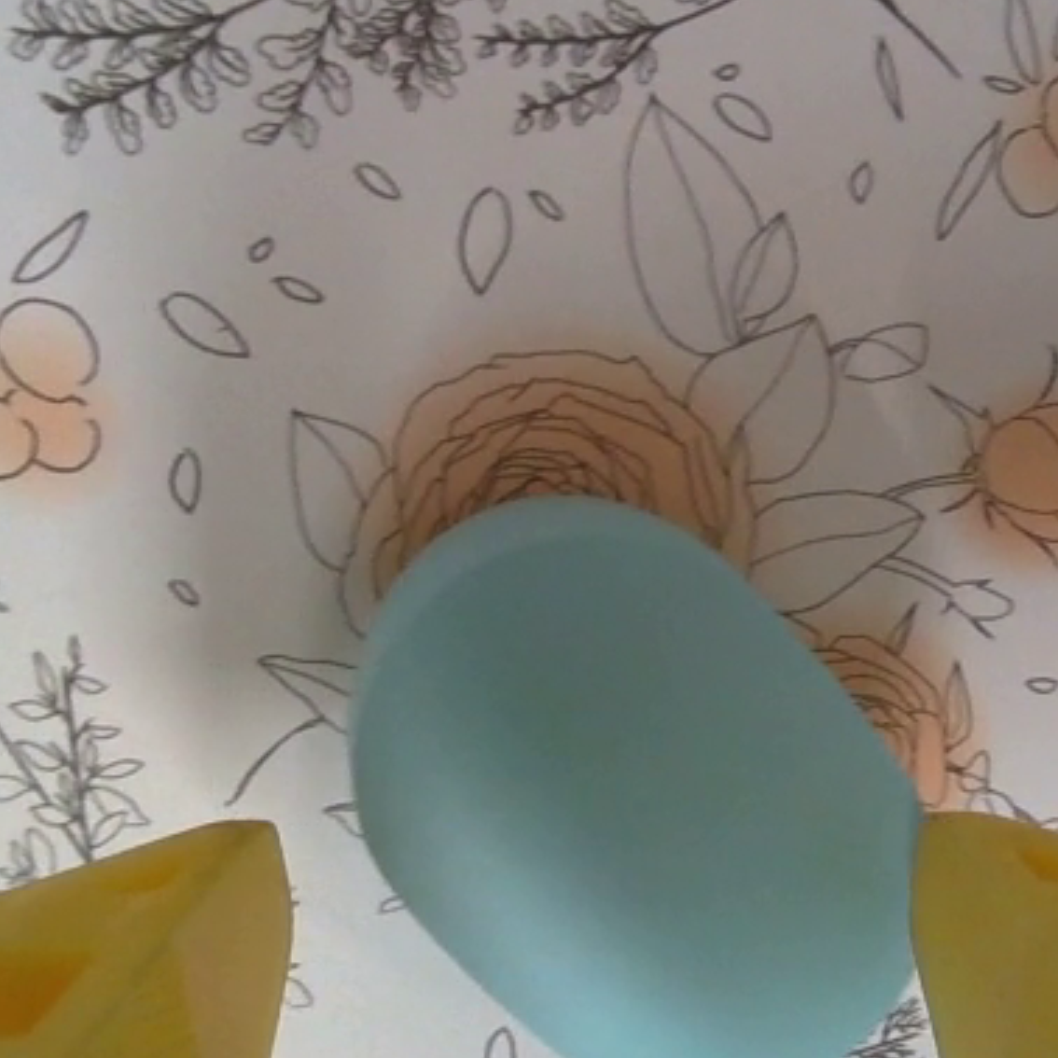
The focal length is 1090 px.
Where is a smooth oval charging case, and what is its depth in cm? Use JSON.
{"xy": [628, 804], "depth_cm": 8.8}
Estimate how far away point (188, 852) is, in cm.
8.4
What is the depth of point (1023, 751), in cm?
12.6
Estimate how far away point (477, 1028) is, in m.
0.12
